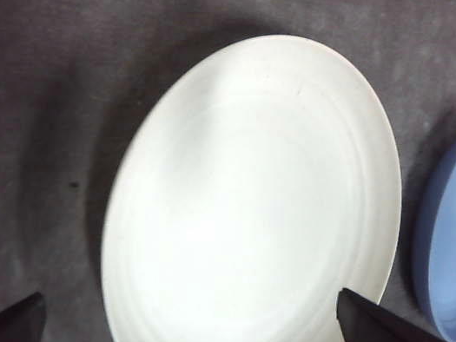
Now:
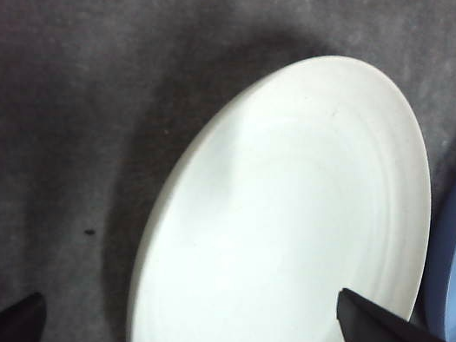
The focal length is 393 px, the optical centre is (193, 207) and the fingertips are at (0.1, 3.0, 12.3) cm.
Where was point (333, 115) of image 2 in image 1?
[299, 93]
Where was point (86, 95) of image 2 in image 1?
[68, 71]
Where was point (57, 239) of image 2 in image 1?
[46, 188]
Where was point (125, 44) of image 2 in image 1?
[100, 30]
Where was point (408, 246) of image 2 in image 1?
[383, 219]
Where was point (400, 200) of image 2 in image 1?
[372, 173]
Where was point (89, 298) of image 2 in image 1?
[74, 241]
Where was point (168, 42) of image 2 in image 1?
[138, 28]
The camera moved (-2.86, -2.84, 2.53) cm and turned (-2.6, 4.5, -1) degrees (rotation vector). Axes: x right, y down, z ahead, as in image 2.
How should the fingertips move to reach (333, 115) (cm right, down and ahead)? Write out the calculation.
Same point in image 1: (299, 93)
Lens distortion: small
Corrected for the turn = (299, 93) rotated by (2.6, -4.5, 1) degrees = (270, 77)
Disparity in x = 270 - 333 = -63 px
Pixels from centre = 270 - 193 = 77 px
Depth = (focal length · move right - pixels from centre · move ahead) / disparity = (393 · (-2.86) - 77 · 2.53) / (-63) = (-1123.98 - 194.81) / (-63) = -1318.79 / (-63) = 20.9 cm
Right of the camera = (x - centre x) · depth / focal length = (333 - 193) · 20.9 / 393 = 7.4 cm
Down from the camera = (y - centre y) · depth / focal length = (115 - 207) · 20.9 / 393 = -4.9 cm
Offset = (right, down, depth) - fingertips = (7.4, -4.9, 20.9) - (0.1, 3.0, 12.3) = (7.3, -7.9, 8.6) cm
Would closing now pinch that exact spot? no
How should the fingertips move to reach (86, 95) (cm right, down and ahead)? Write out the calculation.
Same point in image 1: (68, 71)
Lens distortion: small
Corrected for the turn = (68, 71) rotated by (2.6, -4.5, 1) degrees = (33, 44)
Disparity in x = 33 - 86 = -53 px
Pixels from centre = 33 - 193 = -160 px
Depth = (focal length · move right - pixels from centre · move ahead) / disparity = (393 · (-2.86) - (-160) · 2.53) / (-53) = (-1123.98 - (-404.8)) / (-53) = -719.18 / (-53) = 13.6 cm
Right of the camera = (x - centre x) · depth / focal length = (86 - 193) · 13.6 / 393 = -3.7 cm
Down from the camera = (y - centre y) · depth / focal length = (95 - 207) · 13.6 / 393 = -3.9 cm
Offset = (right, down, depth) - fingertips = (-3.7, -3.9, 13.6) - (0.1, 3.0, 12.3) = (-3.8, -6.9, 1.3) cm
Would closing now pinch that exact spot? no
